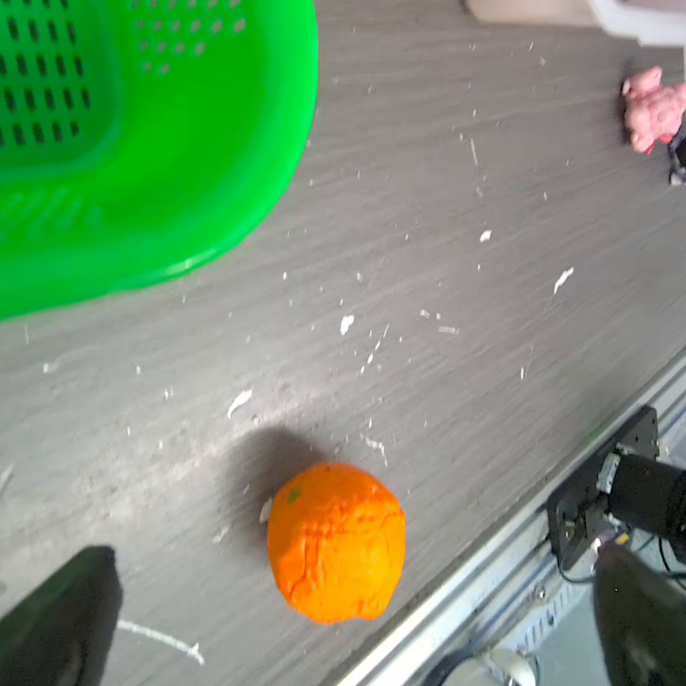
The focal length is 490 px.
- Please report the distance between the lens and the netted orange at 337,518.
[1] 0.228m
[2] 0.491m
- [1]
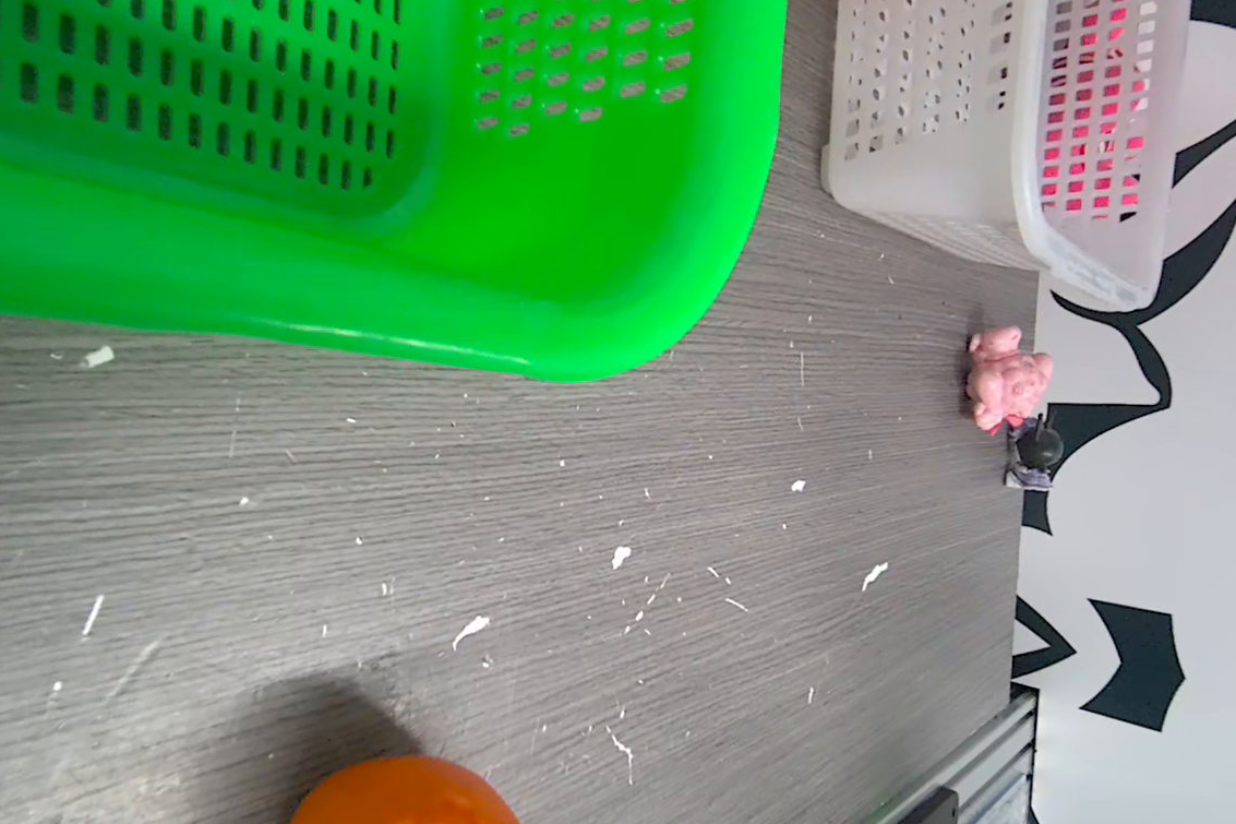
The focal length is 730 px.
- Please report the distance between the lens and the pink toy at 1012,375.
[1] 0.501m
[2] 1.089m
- [1]
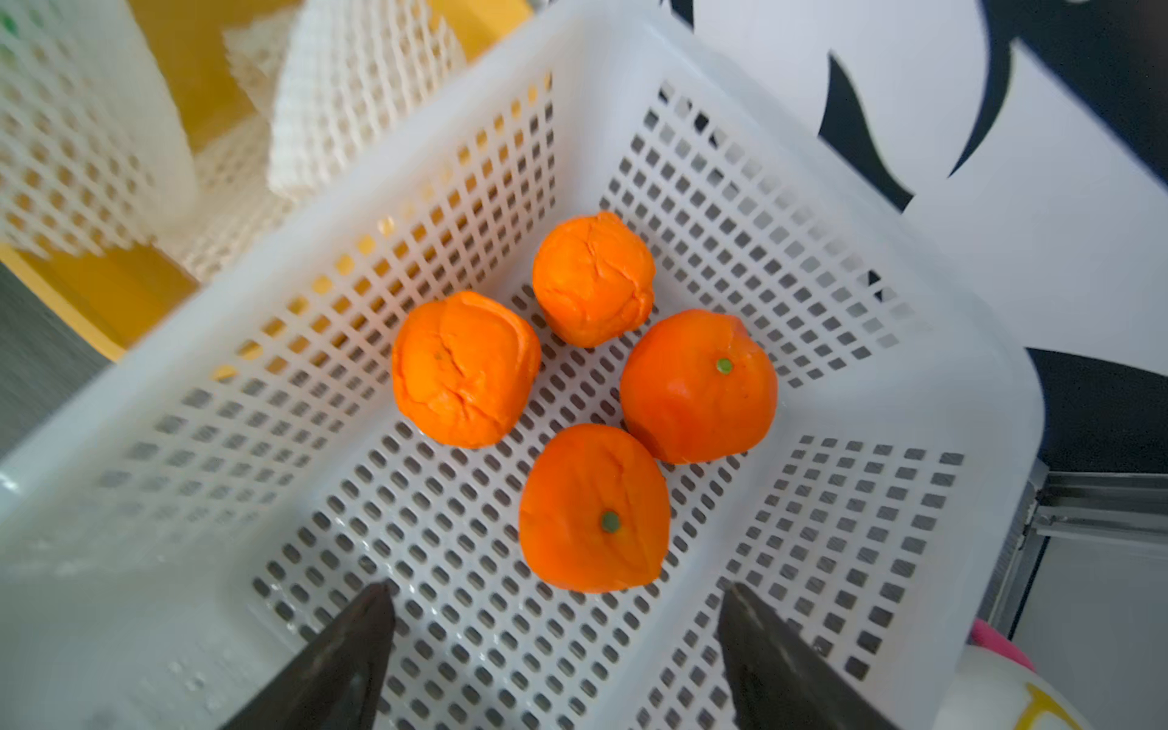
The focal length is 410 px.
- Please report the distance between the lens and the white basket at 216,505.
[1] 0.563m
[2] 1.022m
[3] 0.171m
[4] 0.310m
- [3]
